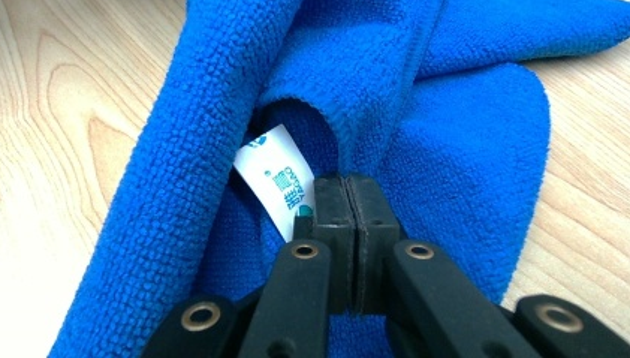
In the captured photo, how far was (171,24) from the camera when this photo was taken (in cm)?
17.0

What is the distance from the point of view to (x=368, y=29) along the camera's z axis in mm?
109

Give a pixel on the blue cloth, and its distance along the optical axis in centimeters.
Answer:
[460,149], 9.9 centimeters

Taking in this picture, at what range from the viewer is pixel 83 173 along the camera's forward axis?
129 mm

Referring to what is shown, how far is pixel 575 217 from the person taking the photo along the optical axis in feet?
0.383

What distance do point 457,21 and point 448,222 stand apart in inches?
3.69

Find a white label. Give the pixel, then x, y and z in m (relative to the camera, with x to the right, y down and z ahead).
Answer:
[274, 180], at (-0.012, 0.000, 0.095)

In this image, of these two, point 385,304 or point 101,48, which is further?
point 101,48

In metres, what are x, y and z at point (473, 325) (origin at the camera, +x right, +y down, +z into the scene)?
(0.024, 0.022, 0.049)

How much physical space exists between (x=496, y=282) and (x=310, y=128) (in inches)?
2.56

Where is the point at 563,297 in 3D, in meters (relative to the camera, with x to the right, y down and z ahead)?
(0.080, 0.038, 0.105)

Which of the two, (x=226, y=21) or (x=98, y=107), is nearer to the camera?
(x=226, y=21)

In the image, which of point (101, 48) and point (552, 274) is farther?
point (101, 48)

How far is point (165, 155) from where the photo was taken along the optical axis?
7.2cm

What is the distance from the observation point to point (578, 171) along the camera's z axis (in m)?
0.125

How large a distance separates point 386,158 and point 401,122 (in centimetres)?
1.6

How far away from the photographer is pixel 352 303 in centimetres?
7.8

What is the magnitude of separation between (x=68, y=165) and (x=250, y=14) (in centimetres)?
10.3

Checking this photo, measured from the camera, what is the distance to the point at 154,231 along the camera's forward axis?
69 millimetres
